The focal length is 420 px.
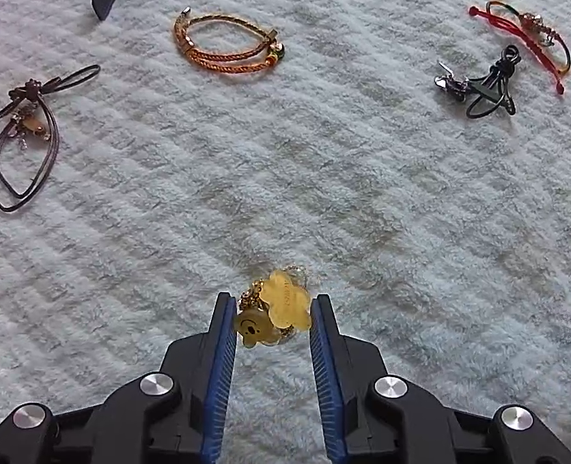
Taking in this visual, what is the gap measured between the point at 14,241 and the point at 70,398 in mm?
76

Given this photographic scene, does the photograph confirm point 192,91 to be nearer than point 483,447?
No

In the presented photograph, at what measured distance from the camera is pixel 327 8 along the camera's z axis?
0.236m

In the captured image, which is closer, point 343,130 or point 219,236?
point 219,236

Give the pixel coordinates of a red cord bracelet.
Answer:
(526, 35)

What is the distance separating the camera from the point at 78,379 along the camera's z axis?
14.3 cm

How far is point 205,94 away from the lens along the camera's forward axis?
0.204 m

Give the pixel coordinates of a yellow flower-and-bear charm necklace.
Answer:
(277, 308)

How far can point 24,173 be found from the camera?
0.588ft

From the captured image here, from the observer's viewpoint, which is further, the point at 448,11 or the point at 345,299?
the point at 448,11

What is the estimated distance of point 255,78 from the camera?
0.210 metres

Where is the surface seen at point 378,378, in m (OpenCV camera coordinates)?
(0.019, 0.030, 0.081)

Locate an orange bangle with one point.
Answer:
(229, 45)

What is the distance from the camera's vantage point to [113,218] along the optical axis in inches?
6.78

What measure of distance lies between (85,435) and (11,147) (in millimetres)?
181

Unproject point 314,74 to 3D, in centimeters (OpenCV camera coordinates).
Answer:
(1.6, -8.4, 21.3)

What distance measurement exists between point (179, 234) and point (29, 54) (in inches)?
6.73

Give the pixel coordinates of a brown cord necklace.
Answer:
(24, 127)

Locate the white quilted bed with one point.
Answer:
(342,168)

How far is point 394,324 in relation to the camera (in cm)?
16.1

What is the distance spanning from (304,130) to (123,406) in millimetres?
156

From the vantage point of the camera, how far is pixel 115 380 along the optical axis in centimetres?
14.5
